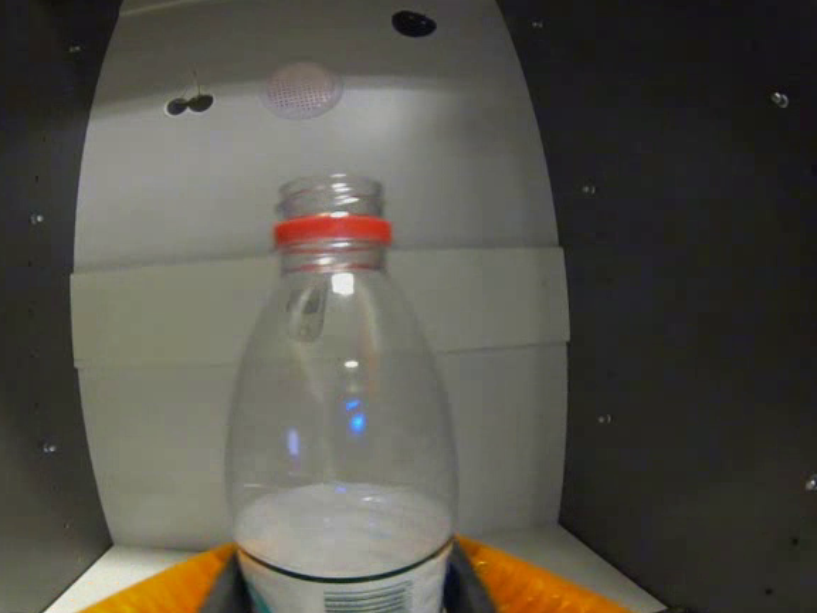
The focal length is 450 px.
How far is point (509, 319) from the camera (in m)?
0.303
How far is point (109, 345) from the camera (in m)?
0.288
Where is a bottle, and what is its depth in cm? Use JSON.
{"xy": [342, 484], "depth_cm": 10.0}
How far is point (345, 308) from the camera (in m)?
0.109
